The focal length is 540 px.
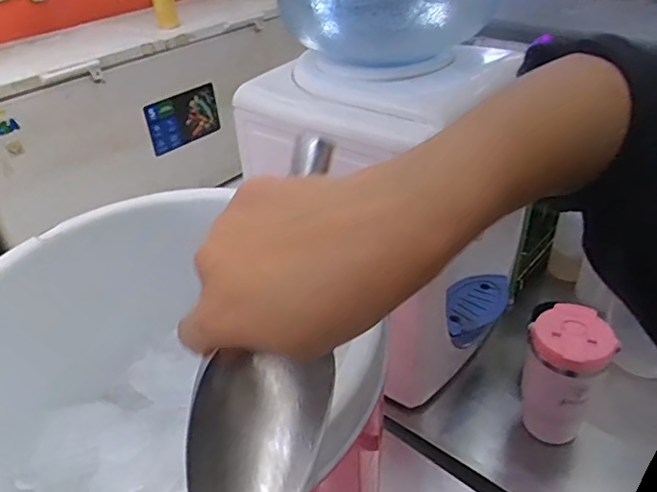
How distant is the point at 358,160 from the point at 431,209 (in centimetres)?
41.2

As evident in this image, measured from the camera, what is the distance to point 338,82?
654mm

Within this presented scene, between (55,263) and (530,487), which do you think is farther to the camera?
(530,487)

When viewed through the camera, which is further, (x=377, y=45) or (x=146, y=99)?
(x=146, y=99)

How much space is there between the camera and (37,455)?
43.1 cm

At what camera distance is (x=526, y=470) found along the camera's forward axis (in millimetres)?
715

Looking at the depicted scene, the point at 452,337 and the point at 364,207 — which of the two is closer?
the point at 364,207

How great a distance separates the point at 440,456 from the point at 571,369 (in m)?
0.214

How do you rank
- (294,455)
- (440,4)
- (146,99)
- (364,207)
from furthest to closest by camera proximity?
(146,99) > (440,4) > (294,455) > (364,207)

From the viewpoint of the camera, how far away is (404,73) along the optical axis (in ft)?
2.080

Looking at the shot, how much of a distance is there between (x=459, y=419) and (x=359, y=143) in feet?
1.392

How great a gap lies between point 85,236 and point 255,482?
33.1 centimetres

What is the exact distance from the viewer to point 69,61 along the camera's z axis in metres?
2.337

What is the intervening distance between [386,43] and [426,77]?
0.207 ft

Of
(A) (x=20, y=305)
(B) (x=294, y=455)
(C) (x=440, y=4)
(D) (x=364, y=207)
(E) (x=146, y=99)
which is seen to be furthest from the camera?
(E) (x=146, y=99)

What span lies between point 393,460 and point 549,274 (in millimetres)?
502

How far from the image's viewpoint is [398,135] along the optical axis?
573mm

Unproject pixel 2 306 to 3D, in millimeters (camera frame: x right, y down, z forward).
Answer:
(-275, 51, 455)

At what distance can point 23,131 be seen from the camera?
230.1 centimetres

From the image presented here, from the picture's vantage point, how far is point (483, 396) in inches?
31.09

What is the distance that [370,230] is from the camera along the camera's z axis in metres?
0.196

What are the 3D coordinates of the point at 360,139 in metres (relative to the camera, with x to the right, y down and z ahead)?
(0.035, -0.115, 0.586)

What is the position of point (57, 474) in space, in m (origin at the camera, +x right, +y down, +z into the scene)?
(-0.217, 0.182, 0.432)
